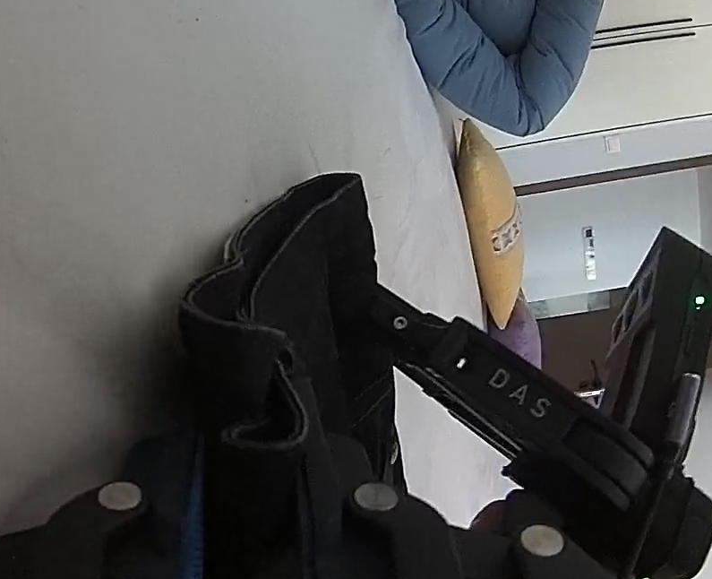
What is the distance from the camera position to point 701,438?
7.888 feet

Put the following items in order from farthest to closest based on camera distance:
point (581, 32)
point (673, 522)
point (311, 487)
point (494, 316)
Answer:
point (494, 316), point (581, 32), point (673, 522), point (311, 487)

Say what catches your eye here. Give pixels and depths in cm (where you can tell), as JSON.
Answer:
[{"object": "yellow pillow", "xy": [489, 229], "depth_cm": 115.3}, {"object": "black pants", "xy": [290, 344]}]

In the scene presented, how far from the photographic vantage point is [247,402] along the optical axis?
10.7cm

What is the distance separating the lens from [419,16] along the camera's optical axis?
2.425 feet

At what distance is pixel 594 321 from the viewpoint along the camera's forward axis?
9.877 ft

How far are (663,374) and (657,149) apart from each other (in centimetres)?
283.3

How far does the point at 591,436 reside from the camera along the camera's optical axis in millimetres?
188

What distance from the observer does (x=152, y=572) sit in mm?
67

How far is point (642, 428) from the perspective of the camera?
0.198 metres

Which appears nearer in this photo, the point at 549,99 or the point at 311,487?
the point at 311,487

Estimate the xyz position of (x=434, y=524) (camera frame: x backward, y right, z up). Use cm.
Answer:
(-7.8, 1.3, -3.6)

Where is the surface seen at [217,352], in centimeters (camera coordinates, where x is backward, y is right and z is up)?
(-10.6, -2.7, -1.3)

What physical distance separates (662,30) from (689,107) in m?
0.354

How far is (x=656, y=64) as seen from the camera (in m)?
2.044

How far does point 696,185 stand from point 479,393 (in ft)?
13.497

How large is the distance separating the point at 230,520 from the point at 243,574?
15 mm

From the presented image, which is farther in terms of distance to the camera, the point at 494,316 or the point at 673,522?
the point at 494,316
